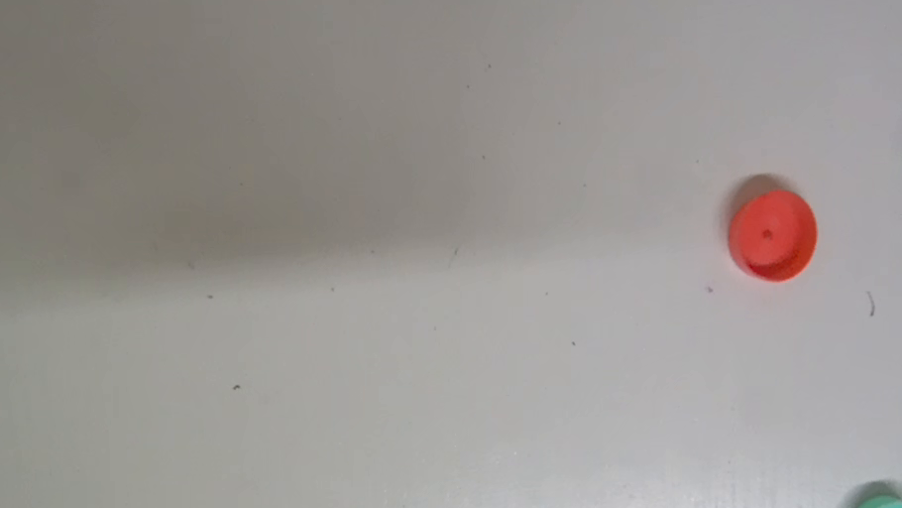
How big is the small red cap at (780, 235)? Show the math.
Actual size ≈ 2.8 cm
Edge pixels: (729, 235), (817, 235)
Size in the image = 817 - 729 = 88 px
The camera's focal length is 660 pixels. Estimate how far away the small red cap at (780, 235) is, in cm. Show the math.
Distance from the camera = focal length · actual size / size in the image = 660 · 2.8 / 88 = 21.0 cm
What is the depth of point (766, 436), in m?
0.222
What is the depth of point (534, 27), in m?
0.195
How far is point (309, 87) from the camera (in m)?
0.189
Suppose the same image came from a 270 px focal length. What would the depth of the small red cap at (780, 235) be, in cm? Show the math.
Distance from the camera = focal length · actual size / size in the image = 270 · 2.8 / 88 = 8.6 cm
